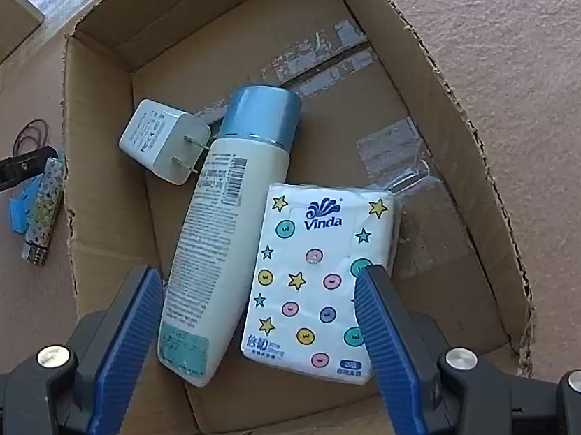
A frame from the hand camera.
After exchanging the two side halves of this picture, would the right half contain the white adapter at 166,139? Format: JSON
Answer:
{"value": "yes"}
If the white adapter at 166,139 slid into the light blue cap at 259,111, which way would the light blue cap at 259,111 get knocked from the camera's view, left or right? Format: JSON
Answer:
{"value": "right"}
